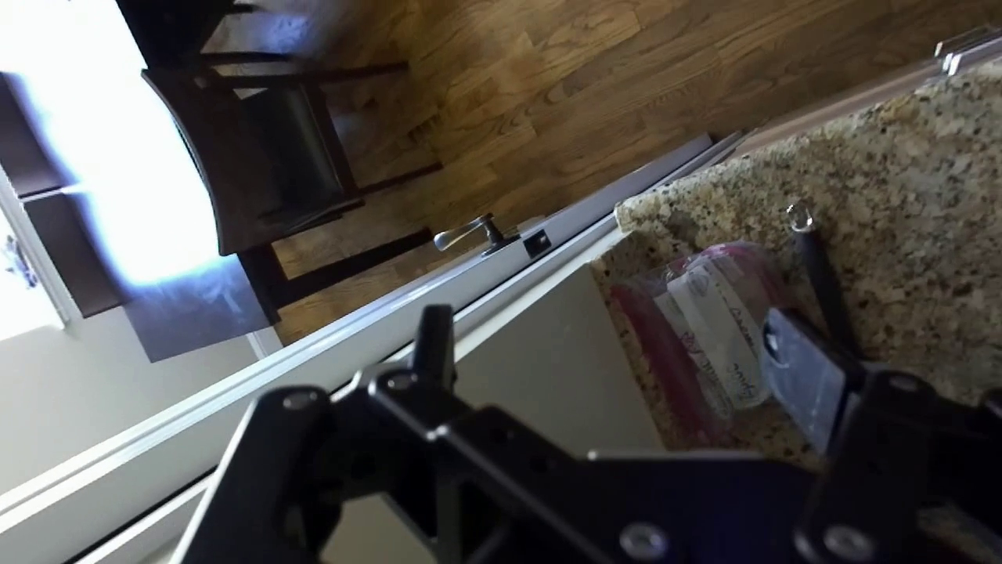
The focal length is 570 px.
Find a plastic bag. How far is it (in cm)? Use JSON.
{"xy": [693, 304], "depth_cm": 59.5}
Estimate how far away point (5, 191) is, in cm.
239.4
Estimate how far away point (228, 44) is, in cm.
245.8
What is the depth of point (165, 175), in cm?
172.4
